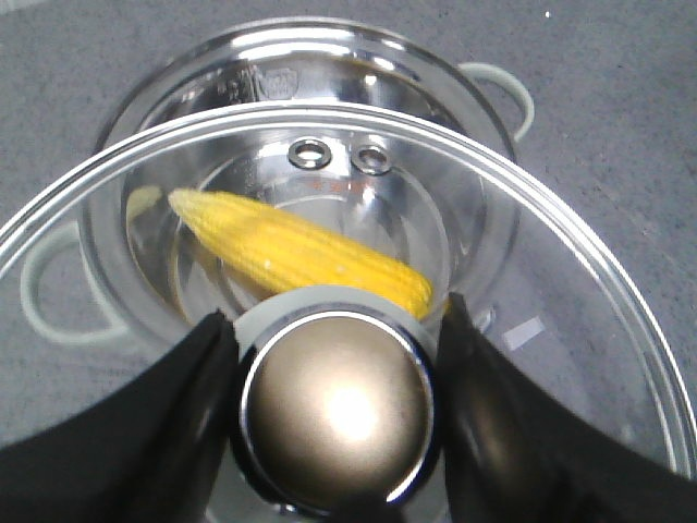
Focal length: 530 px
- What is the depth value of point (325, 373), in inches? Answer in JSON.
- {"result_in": 4.4}
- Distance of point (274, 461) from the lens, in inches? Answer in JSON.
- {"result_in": 4.0}
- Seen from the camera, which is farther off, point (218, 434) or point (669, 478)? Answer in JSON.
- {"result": "point (218, 434)"}
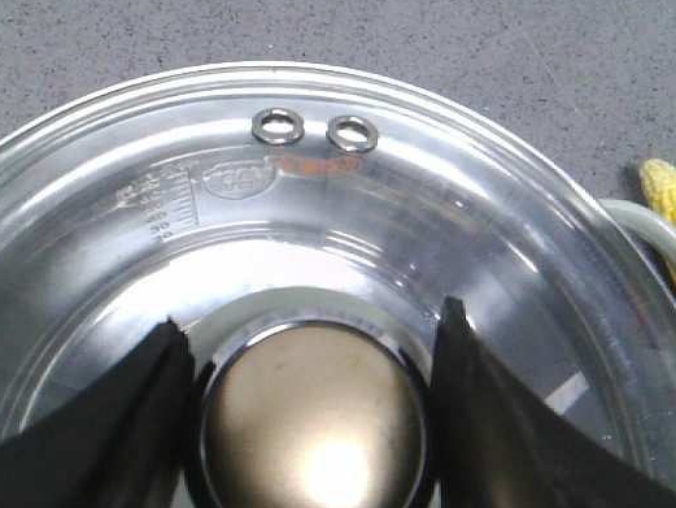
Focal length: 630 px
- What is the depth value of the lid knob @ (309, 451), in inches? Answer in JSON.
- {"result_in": 4.1}
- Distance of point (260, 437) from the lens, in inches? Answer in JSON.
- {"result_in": 4.1}
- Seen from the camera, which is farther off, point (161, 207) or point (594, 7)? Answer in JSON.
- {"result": "point (594, 7)"}
